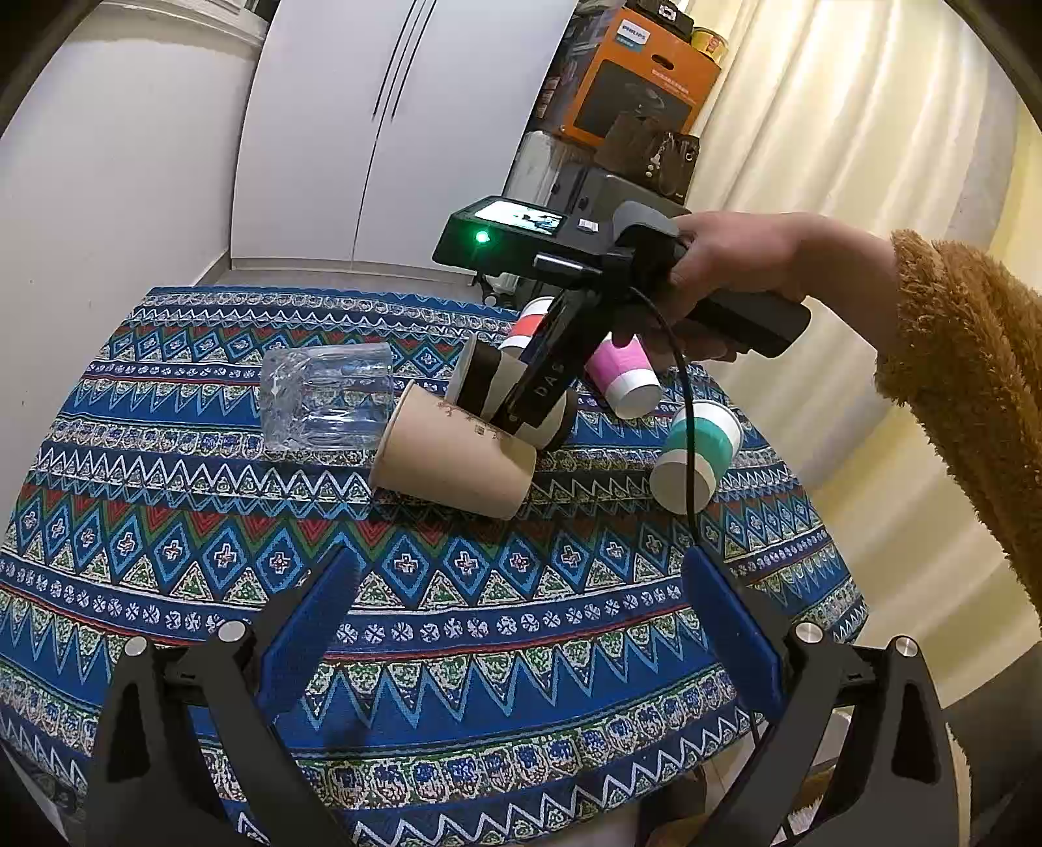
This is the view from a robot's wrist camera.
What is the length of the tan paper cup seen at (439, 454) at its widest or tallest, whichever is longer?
3.6 inches.
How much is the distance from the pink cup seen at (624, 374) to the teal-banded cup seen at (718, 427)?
4.0 inches.
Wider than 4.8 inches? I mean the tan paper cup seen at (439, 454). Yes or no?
No.
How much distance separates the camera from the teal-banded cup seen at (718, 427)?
12.5 inches.
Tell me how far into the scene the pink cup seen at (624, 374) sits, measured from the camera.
14.5 inches.
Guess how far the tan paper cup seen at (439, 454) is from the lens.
8.8 inches.
